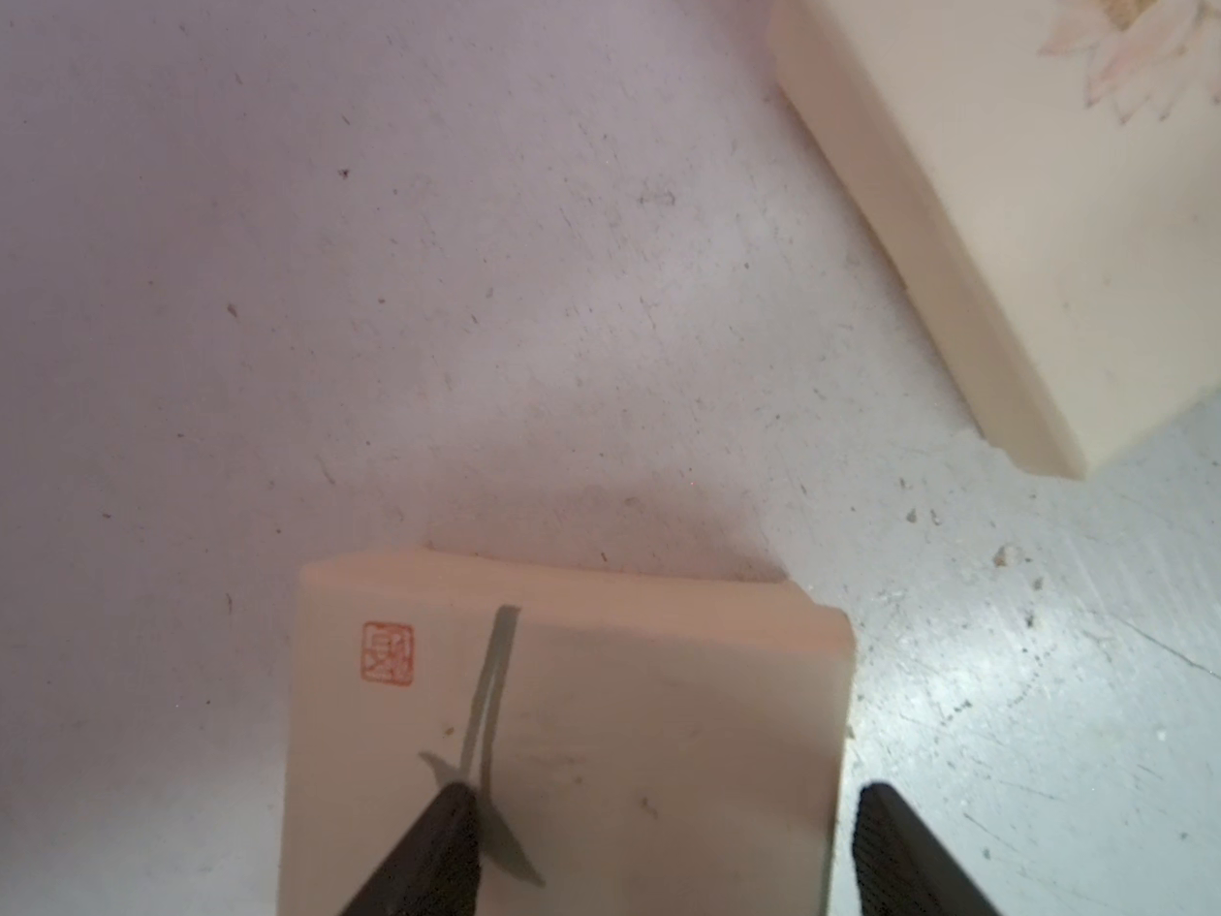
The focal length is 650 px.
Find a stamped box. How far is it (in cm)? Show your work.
Location: (640, 681)
Edges: (286, 784), (834, 834)
Apparent span = sqrt((834 - 286)^2 + (834 - 784)^2) = 550 px
Actual span ≈ 8.6 cm
Distance from the camera = focal length * actual span / apparent span = 650 * 8.6 / 550 = 10.2 cm
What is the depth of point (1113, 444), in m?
0.100
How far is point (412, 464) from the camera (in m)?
0.136
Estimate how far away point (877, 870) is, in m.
0.088
